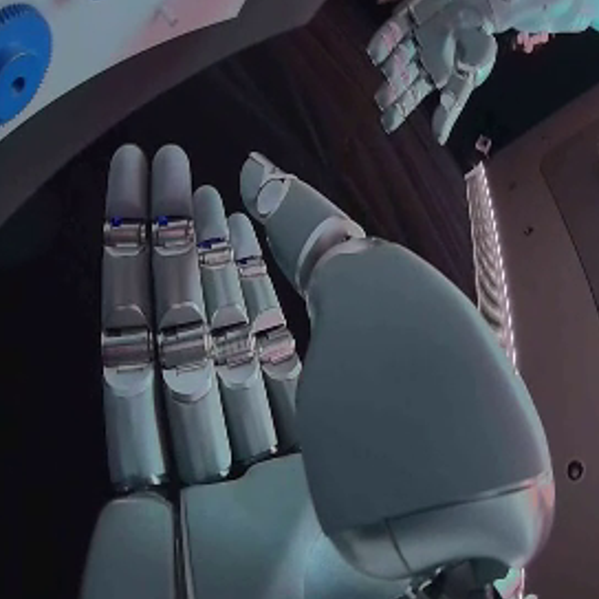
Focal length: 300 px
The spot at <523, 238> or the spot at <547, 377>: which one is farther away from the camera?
The spot at <523, 238>.
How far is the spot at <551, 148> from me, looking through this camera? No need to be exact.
6 feet.
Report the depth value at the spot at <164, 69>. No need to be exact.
1 foot.
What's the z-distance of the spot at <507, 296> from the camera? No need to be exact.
6 feet.
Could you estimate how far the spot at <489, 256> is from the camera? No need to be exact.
6 feet.
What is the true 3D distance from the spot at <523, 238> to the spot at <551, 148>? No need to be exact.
3 feet.
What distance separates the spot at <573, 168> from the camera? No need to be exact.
5 feet.
